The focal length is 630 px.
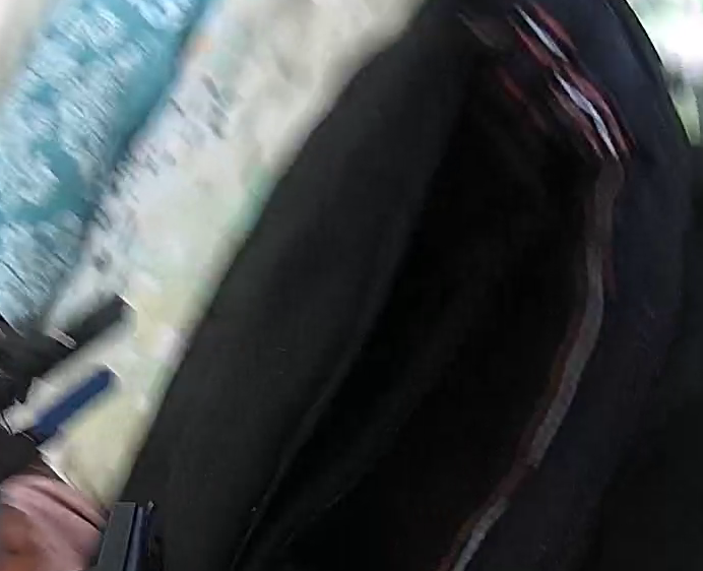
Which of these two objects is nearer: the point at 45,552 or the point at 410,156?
the point at 410,156

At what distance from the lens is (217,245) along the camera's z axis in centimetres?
44.9

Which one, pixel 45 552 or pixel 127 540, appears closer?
pixel 127 540

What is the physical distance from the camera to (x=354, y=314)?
3.60 inches

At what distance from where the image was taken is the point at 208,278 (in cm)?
43.9

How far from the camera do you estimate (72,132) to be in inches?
27.15

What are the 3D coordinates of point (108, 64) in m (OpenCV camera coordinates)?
(-0.285, -0.283, 0.702)

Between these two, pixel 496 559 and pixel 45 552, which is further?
pixel 45 552

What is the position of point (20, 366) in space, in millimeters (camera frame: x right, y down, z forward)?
(-130, 31, 221)

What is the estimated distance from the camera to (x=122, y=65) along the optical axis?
69.8cm

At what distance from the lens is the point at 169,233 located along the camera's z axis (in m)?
0.529

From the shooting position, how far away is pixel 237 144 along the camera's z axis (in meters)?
0.493

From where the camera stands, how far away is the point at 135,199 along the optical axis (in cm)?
63.3

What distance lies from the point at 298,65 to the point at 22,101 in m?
0.489

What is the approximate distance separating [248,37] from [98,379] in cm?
37.2

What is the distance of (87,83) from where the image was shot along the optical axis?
0.701m

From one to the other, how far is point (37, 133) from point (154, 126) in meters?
0.171

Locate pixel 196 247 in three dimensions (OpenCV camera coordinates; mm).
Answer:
(-119, -30, 476)

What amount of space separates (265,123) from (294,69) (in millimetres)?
49

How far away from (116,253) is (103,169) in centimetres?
14.7

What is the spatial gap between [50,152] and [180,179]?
9.83 inches
